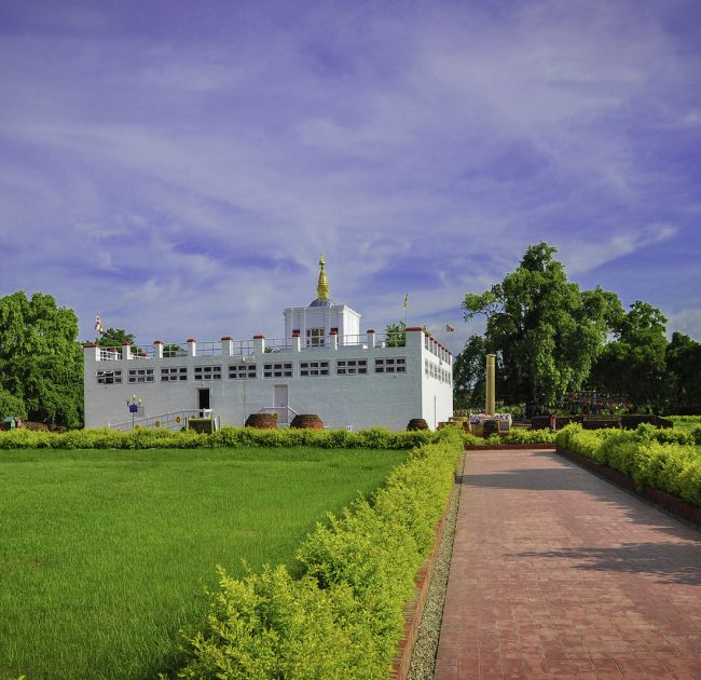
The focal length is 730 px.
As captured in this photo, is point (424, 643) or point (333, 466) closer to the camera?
point (424, 643)

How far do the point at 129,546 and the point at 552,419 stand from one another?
31551 mm

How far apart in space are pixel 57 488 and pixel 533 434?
60.1 feet

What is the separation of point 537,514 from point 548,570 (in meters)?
3.80

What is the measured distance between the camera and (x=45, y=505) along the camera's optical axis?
12.2 metres

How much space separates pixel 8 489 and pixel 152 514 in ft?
17.7

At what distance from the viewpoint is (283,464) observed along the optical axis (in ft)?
64.8

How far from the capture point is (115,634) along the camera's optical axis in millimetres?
5363

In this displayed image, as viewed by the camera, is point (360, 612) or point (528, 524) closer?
point (360, 612)

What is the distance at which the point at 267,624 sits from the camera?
3.76m

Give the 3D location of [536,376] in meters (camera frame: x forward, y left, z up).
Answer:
(42.88, -10.87, -2.11)

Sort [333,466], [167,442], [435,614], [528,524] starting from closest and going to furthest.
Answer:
[435,614] < [528,524] < [333,466] < [167,442]

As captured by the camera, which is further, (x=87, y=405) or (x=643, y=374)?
(x=643, y=374)

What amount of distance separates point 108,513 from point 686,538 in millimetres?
8289

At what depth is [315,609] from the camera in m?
3.95

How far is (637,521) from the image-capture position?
1085 centimetres

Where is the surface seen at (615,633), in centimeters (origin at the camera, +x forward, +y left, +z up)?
(580, -209, -231)

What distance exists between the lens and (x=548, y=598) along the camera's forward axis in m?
6.78

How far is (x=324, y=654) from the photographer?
11.1 feet

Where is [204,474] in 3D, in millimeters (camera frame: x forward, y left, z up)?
(17406, 3465, -3184)

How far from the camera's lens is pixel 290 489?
1396 cm

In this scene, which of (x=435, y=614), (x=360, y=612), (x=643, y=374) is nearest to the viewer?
(x=360, y=612)

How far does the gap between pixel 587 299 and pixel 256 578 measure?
152ft
